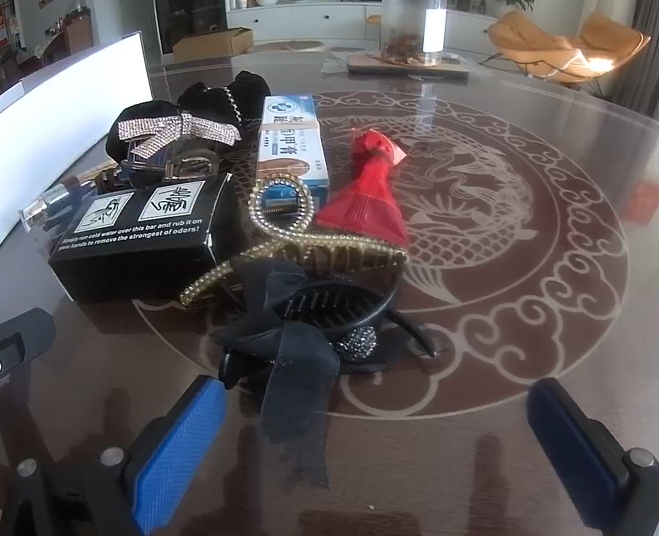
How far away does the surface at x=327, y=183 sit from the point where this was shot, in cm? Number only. 19.6
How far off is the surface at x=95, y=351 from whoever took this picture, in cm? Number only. 15.2
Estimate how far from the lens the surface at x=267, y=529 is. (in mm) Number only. 100
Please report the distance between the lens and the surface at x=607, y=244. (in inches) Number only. 7.3
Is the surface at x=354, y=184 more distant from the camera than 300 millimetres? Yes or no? No.
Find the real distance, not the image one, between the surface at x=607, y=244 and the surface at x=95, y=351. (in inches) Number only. 12.3
